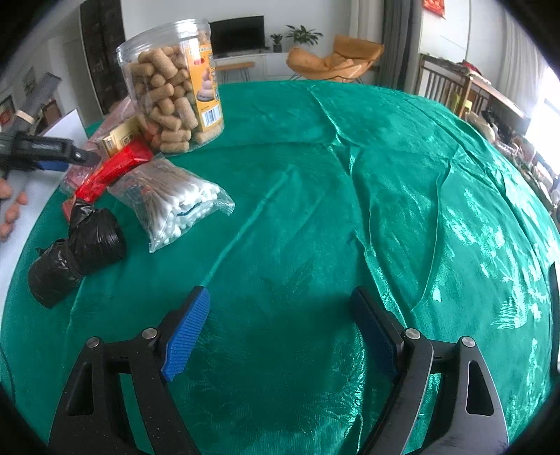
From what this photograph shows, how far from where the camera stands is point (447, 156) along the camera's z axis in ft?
0.697

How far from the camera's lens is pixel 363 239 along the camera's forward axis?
0.136 meters

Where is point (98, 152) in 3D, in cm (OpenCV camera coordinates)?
(-22.6, -10.2, 19.0)

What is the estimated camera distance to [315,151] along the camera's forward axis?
202 mm

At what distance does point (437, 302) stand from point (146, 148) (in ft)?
1.018

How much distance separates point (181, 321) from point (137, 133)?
249mm

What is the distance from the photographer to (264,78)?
2.086 metres

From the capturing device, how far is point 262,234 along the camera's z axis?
0.142 meters

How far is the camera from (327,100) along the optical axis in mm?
309

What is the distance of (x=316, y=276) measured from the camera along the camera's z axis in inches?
4.80

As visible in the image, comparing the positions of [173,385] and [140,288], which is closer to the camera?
[173,385]

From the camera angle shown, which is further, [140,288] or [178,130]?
[178,130]

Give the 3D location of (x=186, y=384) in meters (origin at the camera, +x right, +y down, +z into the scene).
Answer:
(-0.046, 0.078, 0.083)

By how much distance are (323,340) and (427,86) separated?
2.413 meters

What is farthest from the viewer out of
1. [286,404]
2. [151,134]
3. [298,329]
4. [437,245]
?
[151,134]

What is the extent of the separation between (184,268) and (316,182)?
12.1 cm

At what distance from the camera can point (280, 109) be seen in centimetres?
28.1

